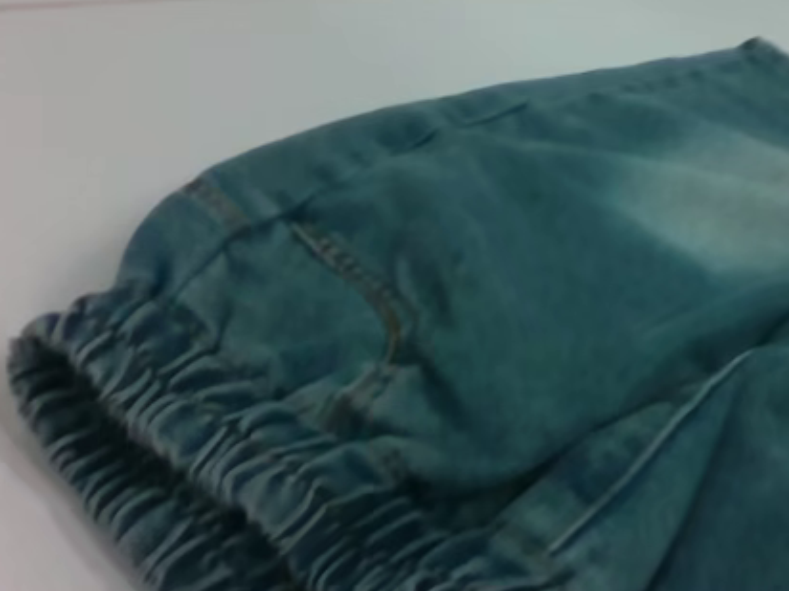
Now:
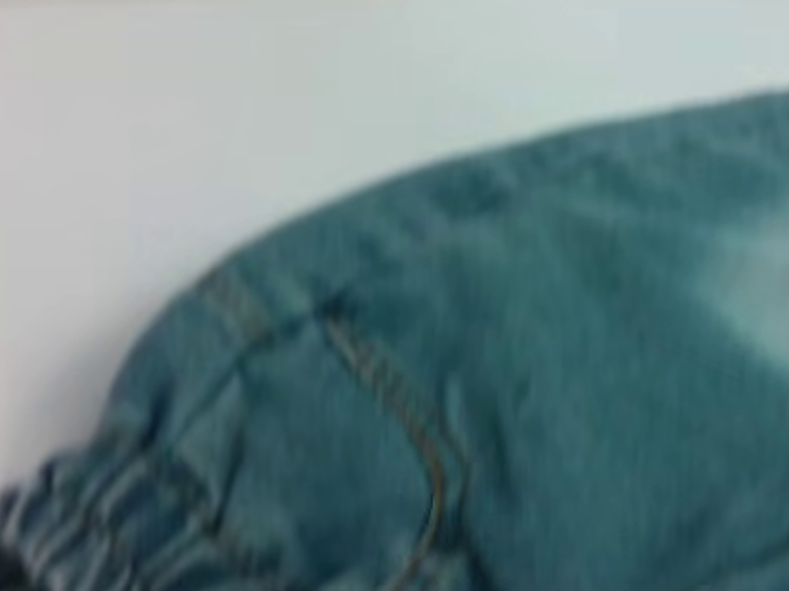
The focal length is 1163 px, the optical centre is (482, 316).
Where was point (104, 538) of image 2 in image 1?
[129, 347]
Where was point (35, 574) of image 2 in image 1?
[78, 364]
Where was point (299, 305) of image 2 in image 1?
[269, 211]
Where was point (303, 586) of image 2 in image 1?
[289, 388]
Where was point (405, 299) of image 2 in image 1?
[358, 206]
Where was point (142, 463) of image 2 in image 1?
[153, 304]
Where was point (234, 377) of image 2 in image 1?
[221, 255]
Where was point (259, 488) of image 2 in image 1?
[248, 328]
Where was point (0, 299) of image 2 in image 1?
[30, 213]
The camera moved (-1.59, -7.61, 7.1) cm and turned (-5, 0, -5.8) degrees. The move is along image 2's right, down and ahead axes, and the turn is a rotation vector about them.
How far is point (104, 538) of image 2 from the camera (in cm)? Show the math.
Match in image 1: (129, 347)
Lens distortion: small
Without the rotation = (129, 347) rotated by (5, 0, 5.8) degrees = (132, 210)
Disparity in y = 210 - 538 = -328 px
Pixels from centre = 210 - 316 = -106 px
Depth = (focal length · move down - pixels from centre · move ahead) / disparity = (1163 · (-7.61) - (-106) · 7.1) / (-328) = (-8850.43 - (-752.6)) / (-328) = -8097.83 / (-328) = 24.7 cm
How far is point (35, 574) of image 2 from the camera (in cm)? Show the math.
Match in image 1: (78, 364)
Lens distortion: small
Without the rotation = (78, 364) rotated by (5, 0, 5.8) degrees = (80, 221)
Disparity in y = 221 - 574 = -353 px
Pixels from centre = 221 - 316 = -95 px
Depth = (focal length · move down - pixels from centre · move ahead) / disparity = (1163 · (-7.61) - (-95) · 7.1) / (-353) = (-8850.43 - (-674.5)) / (-353) = -8175.93 / (-353) = 23.2 cm
